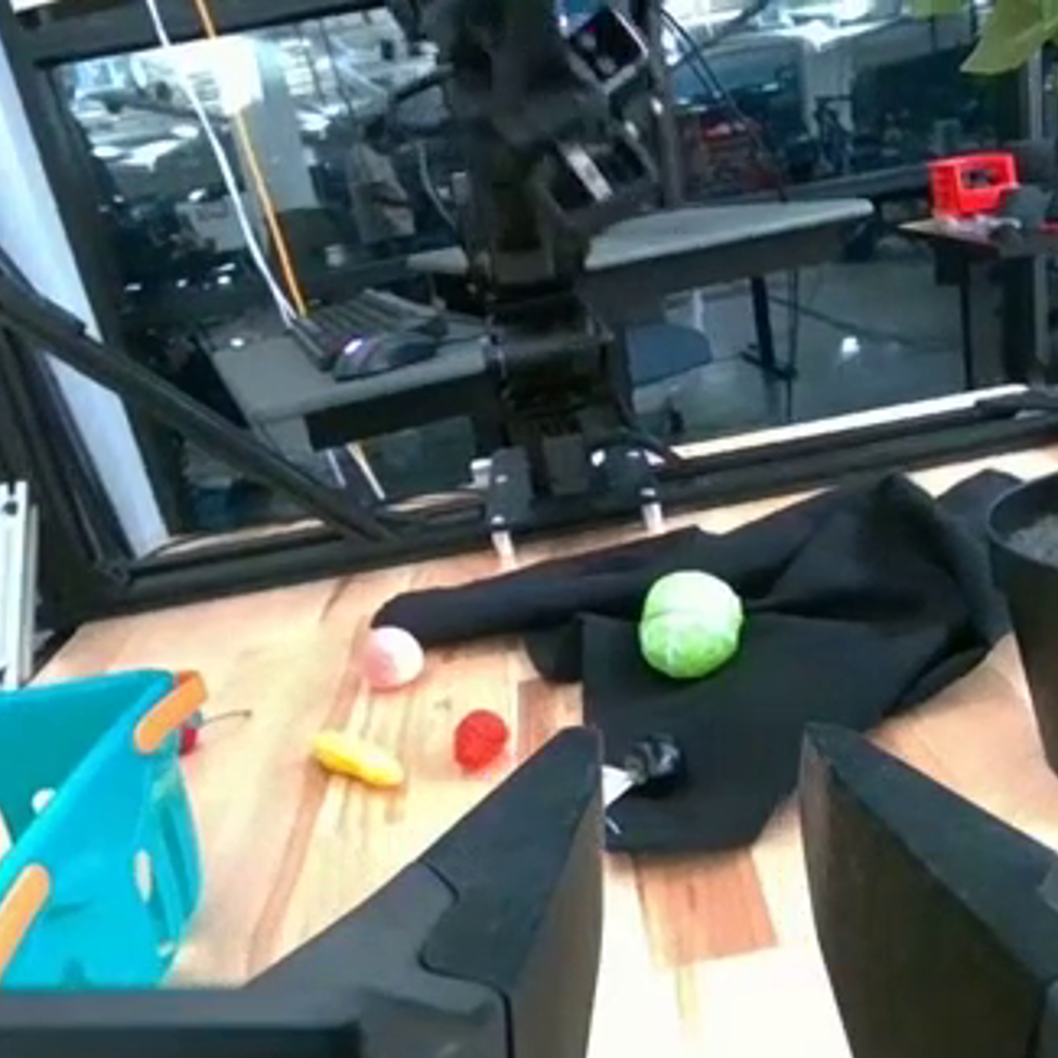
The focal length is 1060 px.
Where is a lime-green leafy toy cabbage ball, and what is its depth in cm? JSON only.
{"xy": [695, 603], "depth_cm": 50.7}
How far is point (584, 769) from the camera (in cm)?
9.3
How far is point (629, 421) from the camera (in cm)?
78.3
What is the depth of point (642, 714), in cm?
48.6
